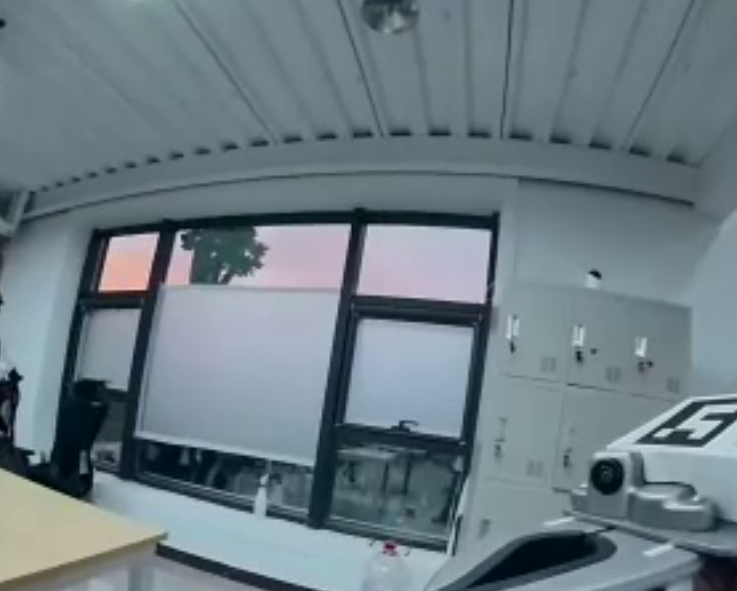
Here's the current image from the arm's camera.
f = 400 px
estimated depth of the surface at (525,177)	255 cm
distance camera to the surface at (243,552)	226 cm
the surface at (3,280) depth beyond the surface at (296,379)	77 cm
